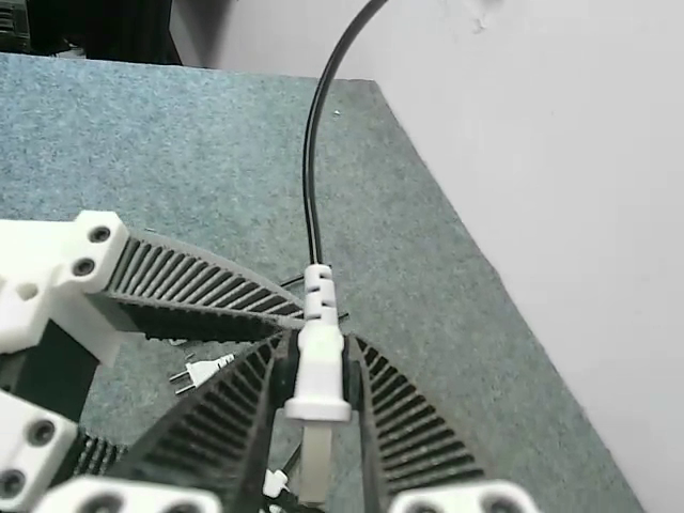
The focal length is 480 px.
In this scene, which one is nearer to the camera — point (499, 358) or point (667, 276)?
point (667, 276)

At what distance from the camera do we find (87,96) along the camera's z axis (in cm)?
54.3

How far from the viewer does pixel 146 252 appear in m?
0.140

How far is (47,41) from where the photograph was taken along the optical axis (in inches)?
60.33

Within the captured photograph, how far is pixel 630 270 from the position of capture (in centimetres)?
48.1

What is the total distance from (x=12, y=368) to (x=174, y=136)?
48.6 cm

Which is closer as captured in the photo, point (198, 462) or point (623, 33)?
point (198, 462)

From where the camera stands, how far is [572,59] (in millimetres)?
507

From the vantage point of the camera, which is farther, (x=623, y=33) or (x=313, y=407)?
(x=623, y=33)

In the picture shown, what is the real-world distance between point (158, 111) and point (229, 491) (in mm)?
574

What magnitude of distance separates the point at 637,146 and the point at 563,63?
0.405 feet

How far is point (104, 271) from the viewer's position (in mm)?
131

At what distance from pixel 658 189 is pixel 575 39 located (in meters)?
0.180

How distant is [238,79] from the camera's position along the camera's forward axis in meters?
0.660

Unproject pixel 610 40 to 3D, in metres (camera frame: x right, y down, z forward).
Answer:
(0.251, -0.211, 0.471)

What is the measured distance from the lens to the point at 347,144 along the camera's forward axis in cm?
66.5

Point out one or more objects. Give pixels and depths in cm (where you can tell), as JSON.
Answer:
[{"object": "white two-prong plug", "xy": [316, 368], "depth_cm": 12.0}, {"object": "small loose two-prong plug", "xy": [198, 372]}]

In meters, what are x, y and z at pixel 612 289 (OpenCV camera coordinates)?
(0.267, 0.033, 0.497)
